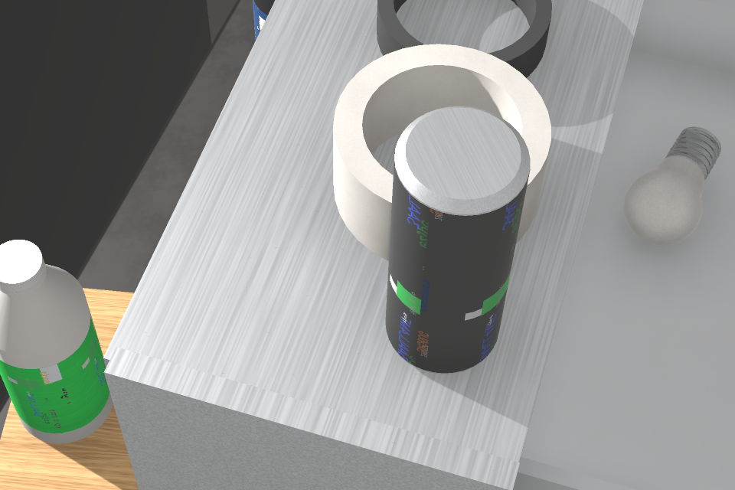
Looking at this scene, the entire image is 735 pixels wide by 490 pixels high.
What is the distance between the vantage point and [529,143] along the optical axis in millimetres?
640

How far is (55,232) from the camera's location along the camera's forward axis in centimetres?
167.9

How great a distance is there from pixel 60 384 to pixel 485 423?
327 mm

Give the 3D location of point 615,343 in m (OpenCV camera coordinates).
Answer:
(0.133, 0.053, 0.729)

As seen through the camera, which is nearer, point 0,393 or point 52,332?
point 52,332

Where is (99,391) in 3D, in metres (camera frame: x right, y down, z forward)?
(-0.172, 0.094, 0.876)

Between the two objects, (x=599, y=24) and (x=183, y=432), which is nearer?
(x=183, y=432)

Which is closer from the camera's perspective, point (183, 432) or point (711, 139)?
point (183, 432)

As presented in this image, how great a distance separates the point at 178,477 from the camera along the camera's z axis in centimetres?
69.8

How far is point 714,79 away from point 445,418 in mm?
337

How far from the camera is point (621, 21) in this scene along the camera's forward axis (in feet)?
2.461

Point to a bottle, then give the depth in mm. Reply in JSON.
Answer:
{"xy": [49, 347], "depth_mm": 798}

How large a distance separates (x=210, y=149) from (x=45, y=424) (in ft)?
0.891

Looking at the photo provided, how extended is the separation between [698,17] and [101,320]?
1.467ft

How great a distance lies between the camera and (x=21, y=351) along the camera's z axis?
0.795 meters

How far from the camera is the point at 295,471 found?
0.647m

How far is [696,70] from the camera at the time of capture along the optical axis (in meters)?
0.839

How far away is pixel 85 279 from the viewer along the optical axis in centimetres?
96.7
